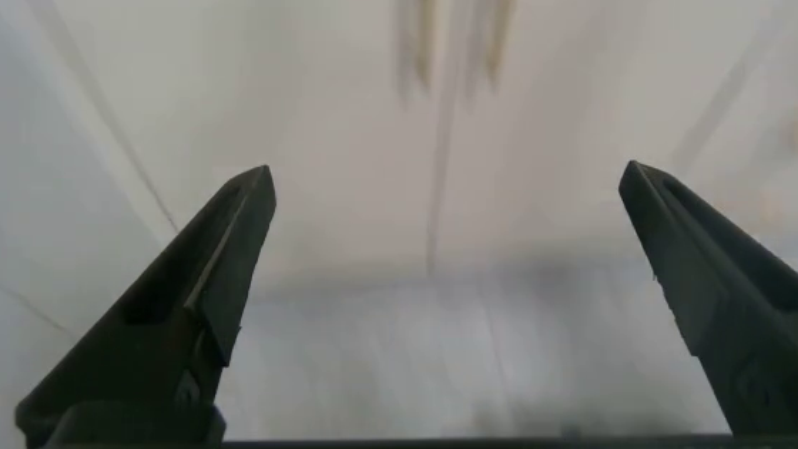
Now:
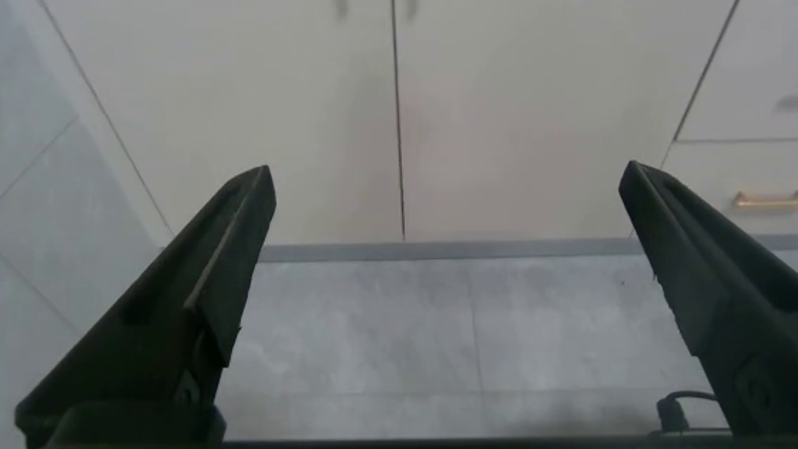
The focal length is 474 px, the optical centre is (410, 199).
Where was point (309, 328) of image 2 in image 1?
[339, 356]
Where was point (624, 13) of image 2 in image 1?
[640, 98]
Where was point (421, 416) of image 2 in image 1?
[454, 428]
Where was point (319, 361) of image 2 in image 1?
[355, 387]
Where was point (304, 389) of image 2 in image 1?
[346, 416]
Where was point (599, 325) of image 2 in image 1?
[589, 327]
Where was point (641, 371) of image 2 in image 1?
[627, 365]
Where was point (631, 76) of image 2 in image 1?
[637, 140]
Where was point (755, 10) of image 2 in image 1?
[741, 91]
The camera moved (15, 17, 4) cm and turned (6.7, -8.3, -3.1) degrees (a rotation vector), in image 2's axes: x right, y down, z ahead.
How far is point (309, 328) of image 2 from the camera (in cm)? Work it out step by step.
In image 1: (339, 356)
Lens distortion: small
Corrected for the turn = (339, 356) rotated by (-6.7, 8.3, 3.1) degrees = (396, 415)
Disparity in x = 396 - 309 = 87 px
Pixels from centre = 396 - 410 = -14 px
Depth = (focal length × move right - pixels from centre × move ahead) / disparity = (474 × 15 - (-14) × 4) / 87 = (7110 - (-56)) / 87 = 7166 / 87 = 82.4 cm
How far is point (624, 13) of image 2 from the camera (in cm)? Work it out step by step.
In image 1: (640, 98)
Lens distortion: small
Corrected for the turn = (640, 98) rotated by (-6.7, 8.3, 3.1) degrees = (731, 164)
Disparity in y = 164 - 13 = 151 px
Pixels from centre = 164 - 199 = -35 px
Depth = (focal length × move down - pixels from centre × move ahead) / disparity = (474 × 17 - (-35) × 4) / 151 = (8058 - (-140)) / 151 = 8198 / 151 = 54.3 cm
